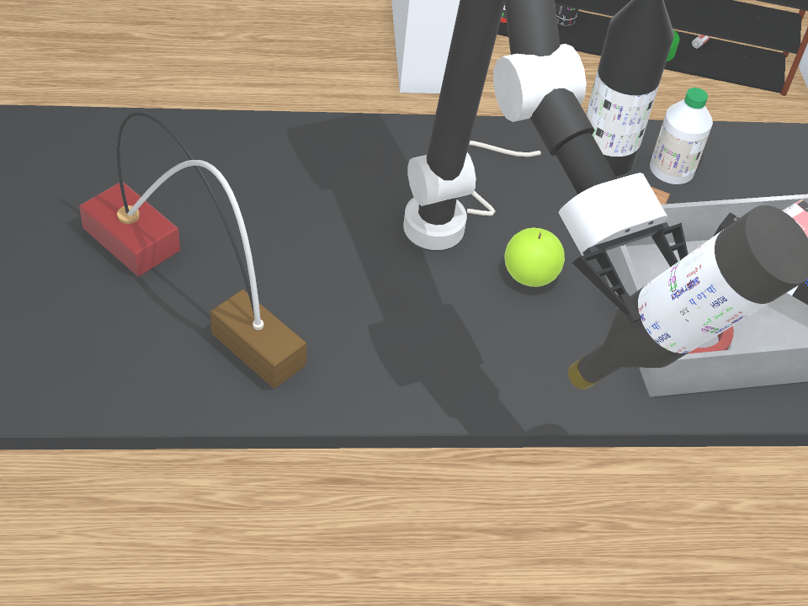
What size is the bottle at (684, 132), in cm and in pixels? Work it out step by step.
True span: about 14.8 cm
Endpoints: (668, 182), (699, 88)
Span in pixels = sqrt((699 - 668)^2 + (182 - 88)^2) = 99 px
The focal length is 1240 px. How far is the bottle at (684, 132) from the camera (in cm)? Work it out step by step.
Depth = focal length * true span / span in pixels = 1240 * 14.8 / 99 = 185.4 cm
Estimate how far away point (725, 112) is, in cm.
333.0
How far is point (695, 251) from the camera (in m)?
1.12
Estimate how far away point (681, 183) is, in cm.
182.6
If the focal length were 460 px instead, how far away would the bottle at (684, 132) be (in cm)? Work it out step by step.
Depth = focal length * true span / span in pixels = 460 * 14.8 / 99 = 68.8 cm
